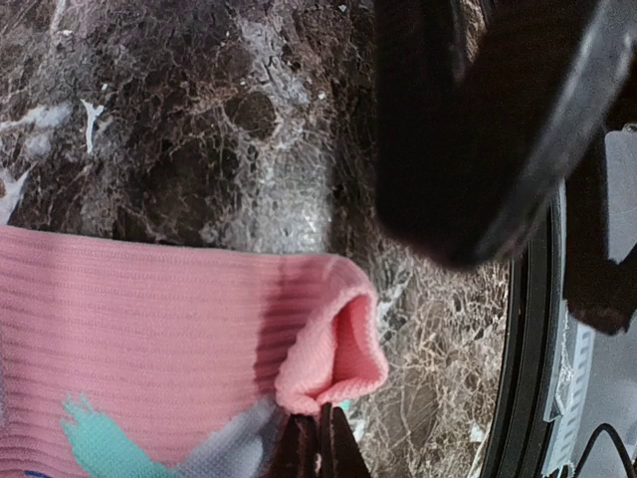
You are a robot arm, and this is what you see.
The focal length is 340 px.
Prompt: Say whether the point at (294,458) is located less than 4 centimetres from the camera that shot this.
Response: no

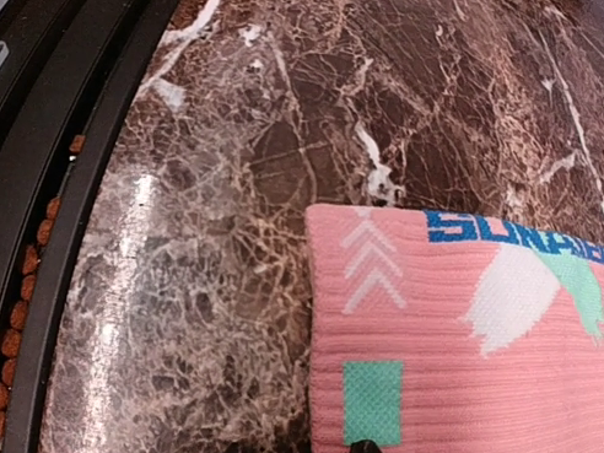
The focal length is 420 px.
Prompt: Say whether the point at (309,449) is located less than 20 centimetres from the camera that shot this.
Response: yes

